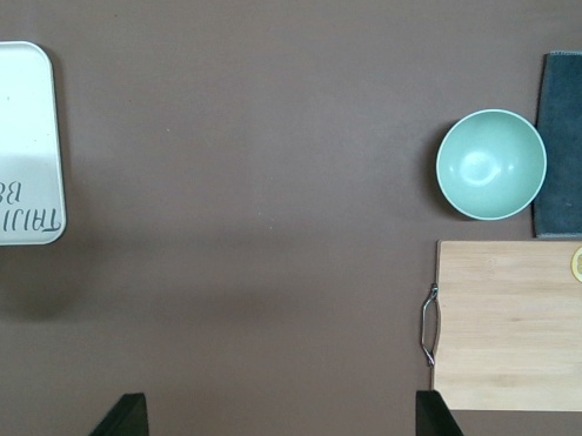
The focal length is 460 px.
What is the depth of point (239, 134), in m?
0.60
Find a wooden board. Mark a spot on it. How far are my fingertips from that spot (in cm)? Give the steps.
Where the fingertips would meet: at (283, 399), depth ≈ 16.4 cm
Wooden board: at (526, 342), depth ≈ 61.5 cm
Forward = object depth - fingertip depth = 61.5 - 16.4 = 45.1 cm
Right of the fingertips ≈ 30.0 cm
Down from the fingertips ≈ 8.9 cm
Distance = sqrt(forward^2 + right^2 + down^2) = sqrt(45.1^2 + 30.0^2 + 8.9^2) = 54.9 cm
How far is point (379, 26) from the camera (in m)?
0.58
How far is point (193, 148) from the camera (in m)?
0.60
